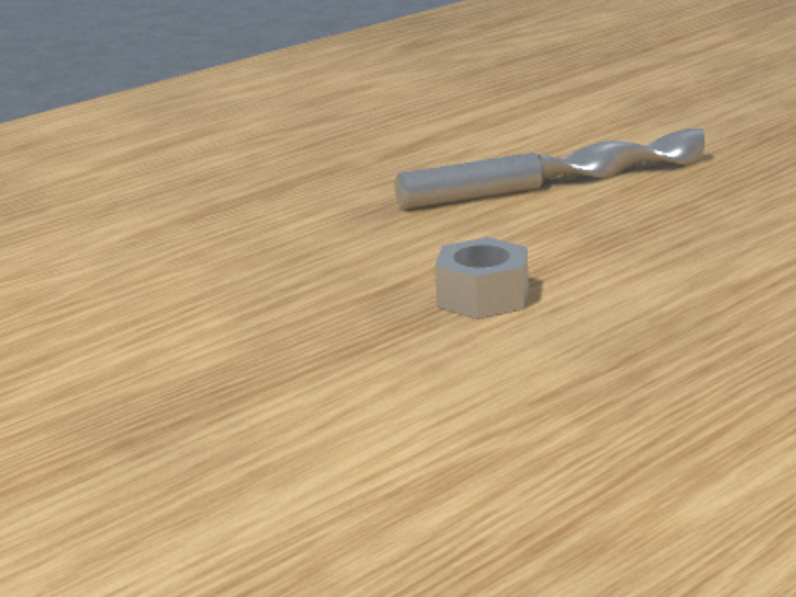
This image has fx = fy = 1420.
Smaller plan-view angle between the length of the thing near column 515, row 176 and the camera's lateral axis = 17 deg
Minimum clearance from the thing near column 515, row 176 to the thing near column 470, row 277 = 4.6 centimetres
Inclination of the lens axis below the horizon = 25 deg
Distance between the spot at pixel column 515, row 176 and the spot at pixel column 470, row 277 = 7.3 centimetres
